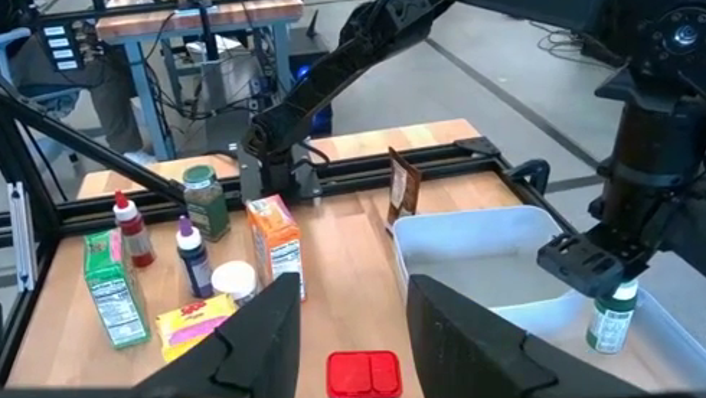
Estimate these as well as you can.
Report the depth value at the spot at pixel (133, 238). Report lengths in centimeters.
60.6 centimeters
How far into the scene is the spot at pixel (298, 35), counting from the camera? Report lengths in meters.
2.598 meters
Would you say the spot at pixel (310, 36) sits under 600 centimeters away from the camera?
yes
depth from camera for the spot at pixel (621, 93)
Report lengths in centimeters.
35.6 centimeters
